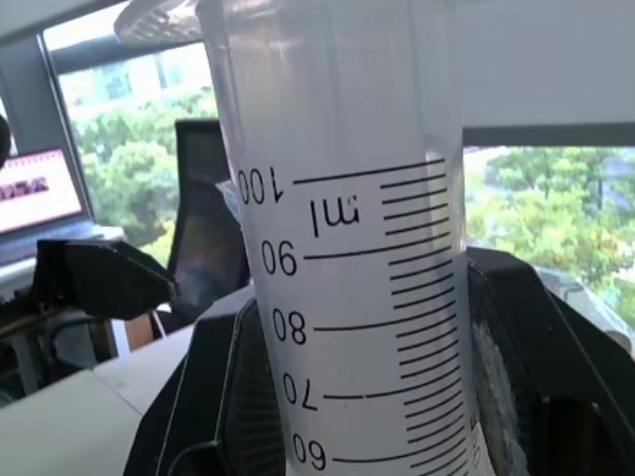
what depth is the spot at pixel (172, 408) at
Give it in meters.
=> 0.068 m
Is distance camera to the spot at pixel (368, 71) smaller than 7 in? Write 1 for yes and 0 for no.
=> 1
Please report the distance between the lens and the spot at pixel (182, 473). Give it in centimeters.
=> 6.0 cm
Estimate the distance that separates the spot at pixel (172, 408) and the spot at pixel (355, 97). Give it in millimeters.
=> 46 mm
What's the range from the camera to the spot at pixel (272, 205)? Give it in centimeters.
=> 8.0 cm
